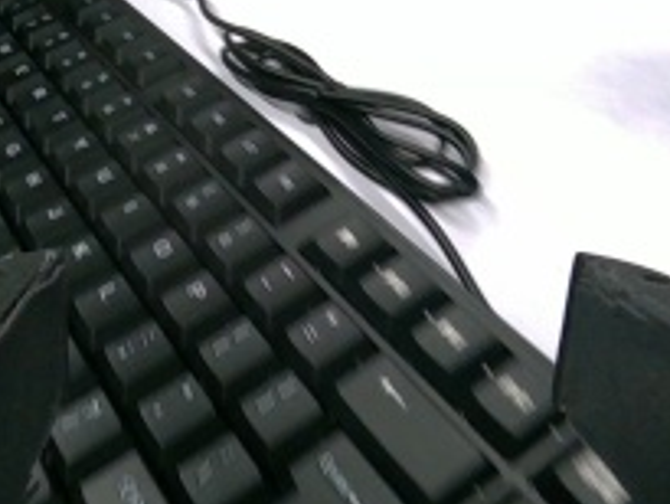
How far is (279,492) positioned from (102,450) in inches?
1.60

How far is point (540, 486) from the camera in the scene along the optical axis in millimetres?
146

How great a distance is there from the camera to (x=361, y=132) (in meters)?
0.24

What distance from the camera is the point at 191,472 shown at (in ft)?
0.49

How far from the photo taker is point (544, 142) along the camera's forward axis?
9.44 inches

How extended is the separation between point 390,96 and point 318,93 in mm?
24

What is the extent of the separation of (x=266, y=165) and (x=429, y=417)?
9.1 cm

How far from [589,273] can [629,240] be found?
127mm

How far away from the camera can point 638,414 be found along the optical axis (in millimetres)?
84

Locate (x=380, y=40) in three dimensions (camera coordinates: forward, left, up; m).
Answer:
(0.284, -0.017, 0.083)

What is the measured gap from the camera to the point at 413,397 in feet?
0.52

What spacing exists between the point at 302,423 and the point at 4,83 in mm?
177

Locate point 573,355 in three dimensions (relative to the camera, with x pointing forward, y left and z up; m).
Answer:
(0.095, -0.030, -0.013)

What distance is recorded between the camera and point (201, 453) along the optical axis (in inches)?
5.98

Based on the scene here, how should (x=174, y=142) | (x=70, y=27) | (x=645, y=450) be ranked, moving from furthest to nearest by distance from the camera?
1. (x=70, y=27)
2. (x=174, y=142)
3. (x=645, y=450)

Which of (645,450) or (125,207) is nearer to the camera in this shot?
(645,450)

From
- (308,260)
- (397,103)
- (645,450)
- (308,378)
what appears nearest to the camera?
(645,450)

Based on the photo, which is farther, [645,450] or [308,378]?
[308,378]

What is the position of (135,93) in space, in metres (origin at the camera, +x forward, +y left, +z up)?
(0.242, 0.070, 0.056)

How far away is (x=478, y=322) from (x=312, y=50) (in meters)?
0.15

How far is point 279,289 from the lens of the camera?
17.7 cm

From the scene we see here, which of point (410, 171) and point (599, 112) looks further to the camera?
point (599, 112)

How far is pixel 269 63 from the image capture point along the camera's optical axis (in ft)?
0.91
